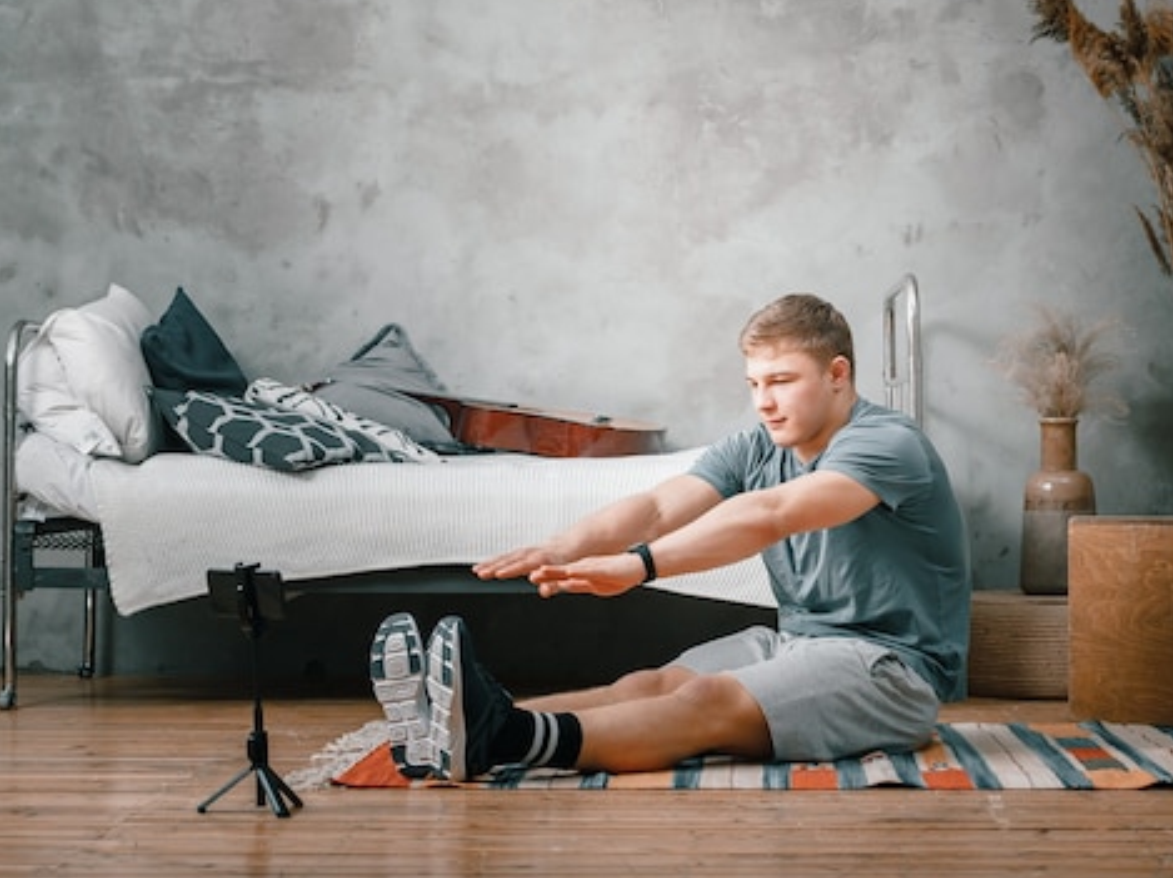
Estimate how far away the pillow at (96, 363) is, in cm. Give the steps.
Edges: (111, 283), (111, 458)
Physical size ≈ 38.3 cm
Size in pixels = 458 − 283 = 175 px
Focal length ≈ 1660 px
Distance = focal length × physical size ÷ size in pixels = 1660 × 38.3 ÷ 175 = 363.3 cm
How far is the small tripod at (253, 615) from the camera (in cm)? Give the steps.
Edges: (268, 572), (257, 806)
Physical size ≈ 33.1 cm
Size in pixels = √((268 − 257)² + (806 − 572)²) = 234 px
Distance = focal length × physical size ÷ size in pixels = 1660 × 33.1 ÷ 234 = 234.8 cm
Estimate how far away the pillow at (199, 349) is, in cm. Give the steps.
Edges: (174, 291), (245, 391)
Physical size ≈ 29.3 cm
Size in pixels = √((245 − 174)² + (391 − 291)²) = 123 px
Distance = focal length × physical size ÷ size in pixels = 1660 × 29.3 ÷ 123 = 395.4 cm
